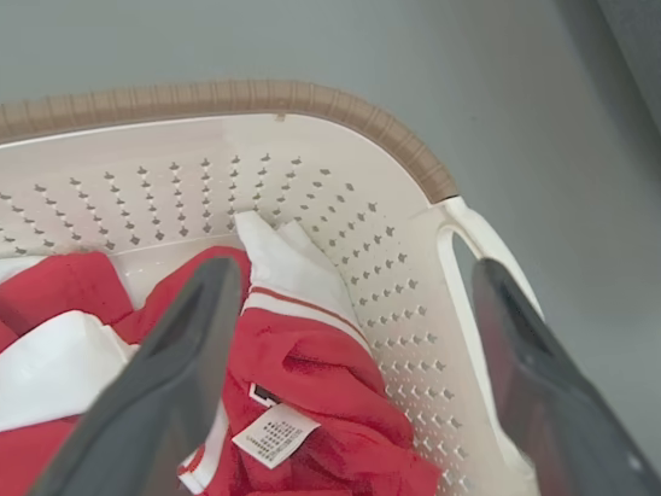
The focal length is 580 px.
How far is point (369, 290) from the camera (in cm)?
29.0
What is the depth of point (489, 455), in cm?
23.3
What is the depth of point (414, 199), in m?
0.242
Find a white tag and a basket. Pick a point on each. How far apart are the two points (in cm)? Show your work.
White tag: at (270, 438), depth: about 26.3 cm
Basket: at (121, 173), depth: about 25.3 cm
Difference in the image plane: about 13.5 cm
Depth difference = 26.3 - 25.3 = 1.0 cm
Straight-line distance = sqrt(difference in the image plane^2 + depth difference^2) = sqrt(13.5^2 + 1.0^2) = 13.5 cm
